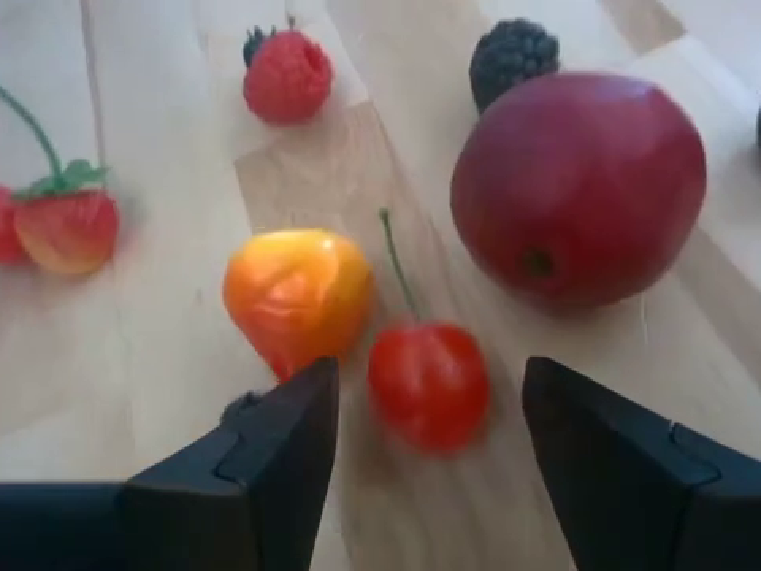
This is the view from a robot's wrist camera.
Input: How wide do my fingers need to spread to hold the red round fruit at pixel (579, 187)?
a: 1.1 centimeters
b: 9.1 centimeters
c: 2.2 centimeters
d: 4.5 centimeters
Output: d
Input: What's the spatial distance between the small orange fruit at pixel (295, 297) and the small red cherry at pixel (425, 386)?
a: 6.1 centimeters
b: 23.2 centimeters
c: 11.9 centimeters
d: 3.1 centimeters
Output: d
